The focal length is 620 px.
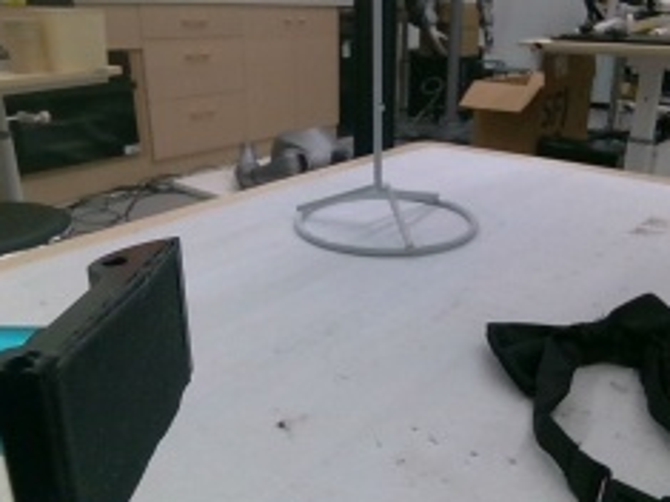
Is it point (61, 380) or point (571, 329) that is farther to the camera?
point (571, 329)

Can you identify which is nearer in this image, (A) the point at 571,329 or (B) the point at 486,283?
(A) the point at 571,329

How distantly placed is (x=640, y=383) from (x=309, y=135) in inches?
95.75

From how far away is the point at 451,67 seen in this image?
349.8 cm

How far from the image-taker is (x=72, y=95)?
103.54 inches

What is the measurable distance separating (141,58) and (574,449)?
9.416ft

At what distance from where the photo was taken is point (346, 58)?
3.62 metres

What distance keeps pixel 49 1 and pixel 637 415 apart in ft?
6.44

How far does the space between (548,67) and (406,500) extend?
2.38 metres

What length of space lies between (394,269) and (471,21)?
364.1cm

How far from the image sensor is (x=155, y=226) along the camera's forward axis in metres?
0.47

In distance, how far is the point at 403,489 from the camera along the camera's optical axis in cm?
21.4

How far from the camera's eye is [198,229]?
18.18 inches

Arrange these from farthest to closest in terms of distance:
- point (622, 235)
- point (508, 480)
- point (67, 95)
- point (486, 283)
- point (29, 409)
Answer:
point (67, 95), point (622, 235), point (486, 283), point (508, 480), point (29, 409)

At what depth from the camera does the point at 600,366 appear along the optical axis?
0.28 metres

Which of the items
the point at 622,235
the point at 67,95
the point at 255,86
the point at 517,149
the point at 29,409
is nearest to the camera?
the point at 29,409

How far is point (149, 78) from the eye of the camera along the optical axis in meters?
2.82

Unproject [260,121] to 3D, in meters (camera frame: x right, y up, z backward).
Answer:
(-0.390, 0.693, -3.327)

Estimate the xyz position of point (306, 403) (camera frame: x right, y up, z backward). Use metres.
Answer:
(-0.011, -0.064, -0.261)

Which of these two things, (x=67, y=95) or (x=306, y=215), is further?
(x=67, y=95)

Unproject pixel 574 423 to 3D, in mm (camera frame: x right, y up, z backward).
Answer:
(96, -69, -243)

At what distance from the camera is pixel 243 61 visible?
10.315 feet

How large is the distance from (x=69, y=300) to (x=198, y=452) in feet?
0.54
